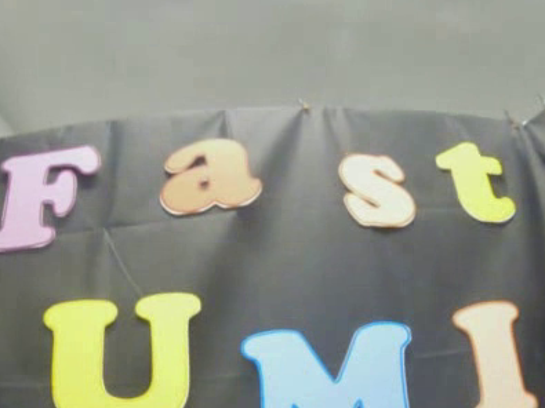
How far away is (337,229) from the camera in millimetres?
1112

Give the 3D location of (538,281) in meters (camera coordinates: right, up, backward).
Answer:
(0.750, -0.179, -1.063)

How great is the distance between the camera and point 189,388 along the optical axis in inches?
32.05

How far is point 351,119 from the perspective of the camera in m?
1.45

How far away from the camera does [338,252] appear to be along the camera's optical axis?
1065 mm

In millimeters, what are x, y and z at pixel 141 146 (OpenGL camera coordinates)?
(-381, 209, -1291)

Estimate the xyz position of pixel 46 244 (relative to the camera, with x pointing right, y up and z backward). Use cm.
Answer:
(-56.4, -9.3, -100.6)

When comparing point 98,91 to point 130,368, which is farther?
point 98,91

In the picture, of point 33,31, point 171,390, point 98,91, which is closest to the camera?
point 171,390

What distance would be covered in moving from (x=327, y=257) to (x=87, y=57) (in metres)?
2.06

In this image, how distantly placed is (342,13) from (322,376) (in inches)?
85.01

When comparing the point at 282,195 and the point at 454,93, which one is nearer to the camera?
the point at 282,195

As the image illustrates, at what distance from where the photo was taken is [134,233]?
105.4 cm

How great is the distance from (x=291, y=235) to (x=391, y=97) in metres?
1.92

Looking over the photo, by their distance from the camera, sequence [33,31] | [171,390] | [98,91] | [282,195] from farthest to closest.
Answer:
[98,91] > [33,31] > [282,195] > [171,390]

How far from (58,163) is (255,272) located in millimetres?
708

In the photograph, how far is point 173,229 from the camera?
3.514ft

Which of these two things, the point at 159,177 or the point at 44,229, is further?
the point at 159,177

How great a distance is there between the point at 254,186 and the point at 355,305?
0.44m

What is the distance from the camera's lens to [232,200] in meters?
1.15

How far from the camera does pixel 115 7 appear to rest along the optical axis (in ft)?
6.92

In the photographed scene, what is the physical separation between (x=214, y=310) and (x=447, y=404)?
0.58 meters

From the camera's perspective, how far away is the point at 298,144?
4.368ft
